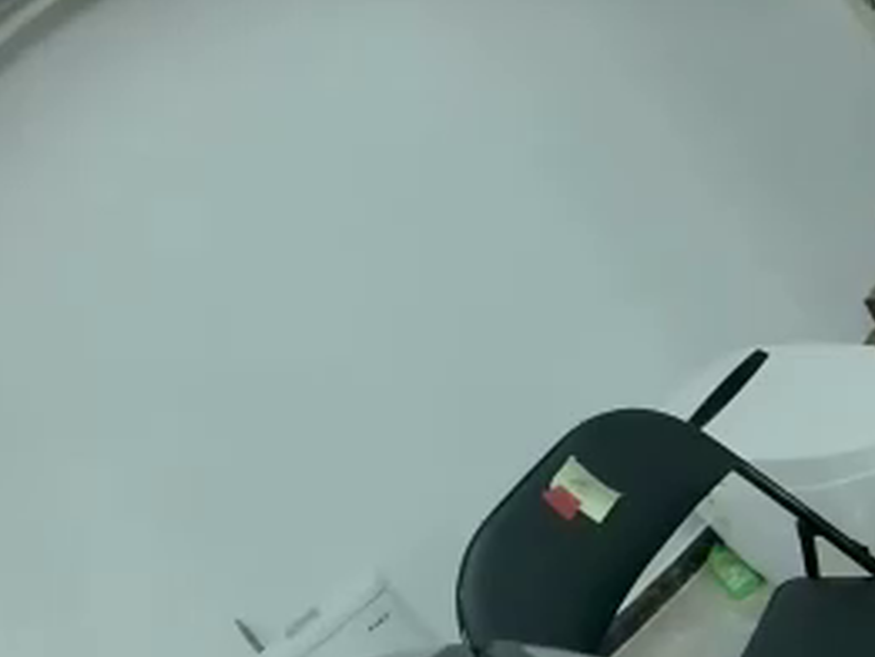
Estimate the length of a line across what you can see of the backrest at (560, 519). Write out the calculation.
True size ≈ 18.7 cm
Edges: (515, 486), (636, 575)
Size in the image = √((636 - 515)² + (575 - 486)²) = 150 px
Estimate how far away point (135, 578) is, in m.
1.116
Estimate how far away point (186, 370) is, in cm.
117.3
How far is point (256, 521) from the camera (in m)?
1.195
